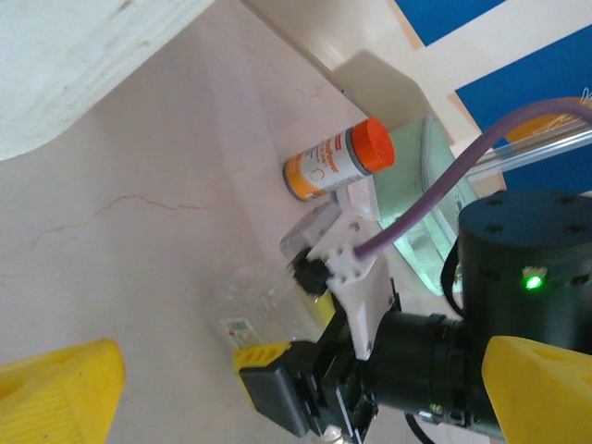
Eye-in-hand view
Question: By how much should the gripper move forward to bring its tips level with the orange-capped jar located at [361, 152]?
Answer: Approximately 0.264 m.

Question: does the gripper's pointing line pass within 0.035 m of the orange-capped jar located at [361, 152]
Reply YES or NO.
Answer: NO

